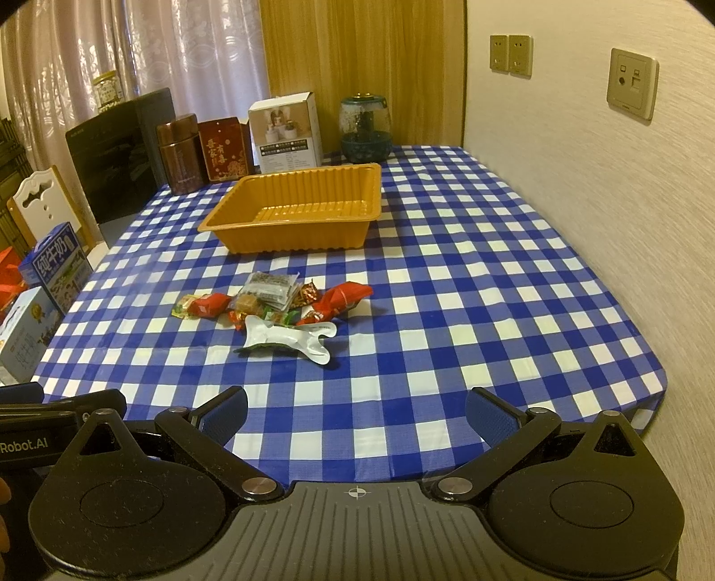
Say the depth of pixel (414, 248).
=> It's roughly 47.9 cm from the lens.
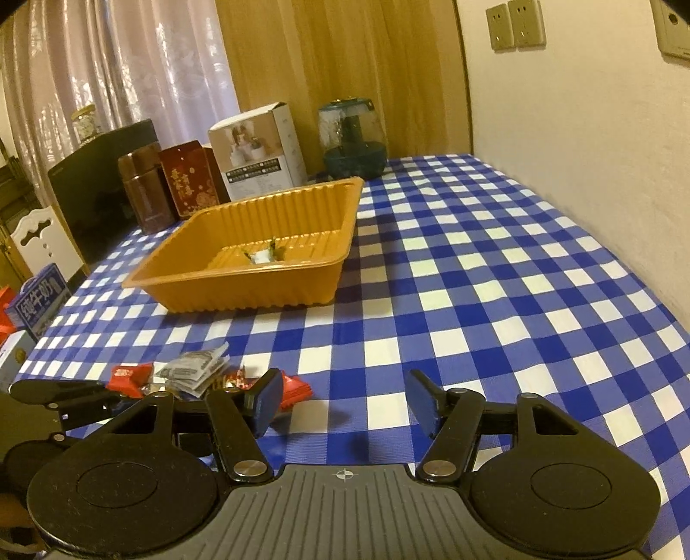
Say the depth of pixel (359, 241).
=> It's roughly 40.9 cm from the lens.
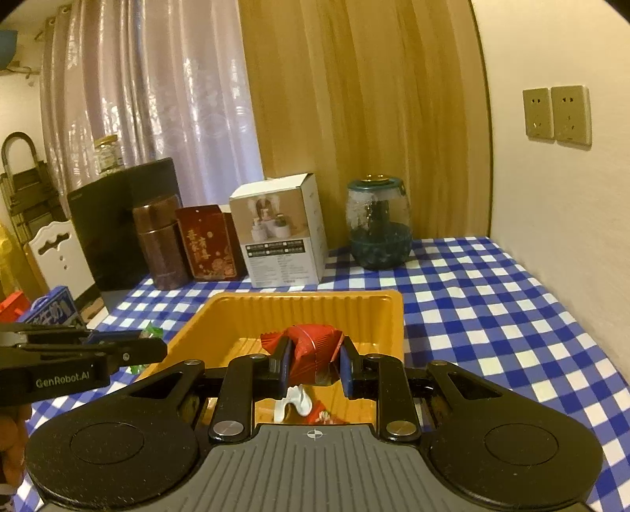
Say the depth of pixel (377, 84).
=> It's roughly 49.4 cm from the lens.
